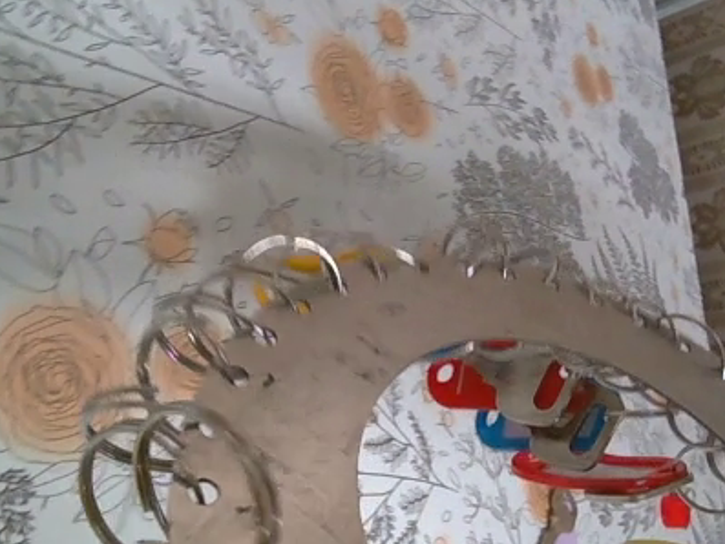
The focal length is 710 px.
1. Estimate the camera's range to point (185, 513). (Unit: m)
0.093 metres
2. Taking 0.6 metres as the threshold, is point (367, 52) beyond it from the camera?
no
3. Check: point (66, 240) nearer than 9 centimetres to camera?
no
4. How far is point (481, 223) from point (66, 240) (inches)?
8.8 inches
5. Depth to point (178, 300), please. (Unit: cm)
21.2 centimetres
